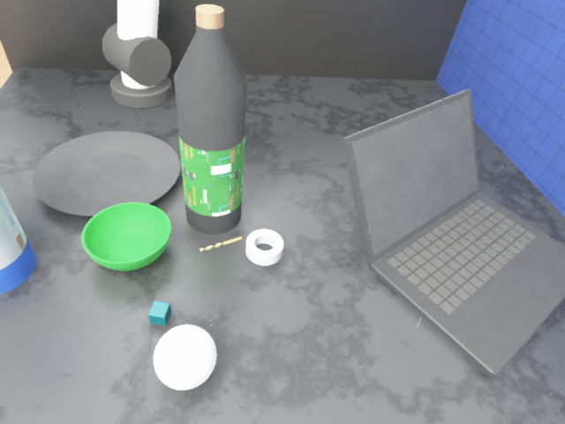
Depth comparison of the laptop at pixel [450, 233] and the point at [499, 59]: the farther is the point at [499, 59].
Looking through the camera, the plate at pixel [105, 171] is about 68.2 centimeters away.
In this image, the depth of the ball at pixel [184, 357] is roughly 39.8 centimeters.
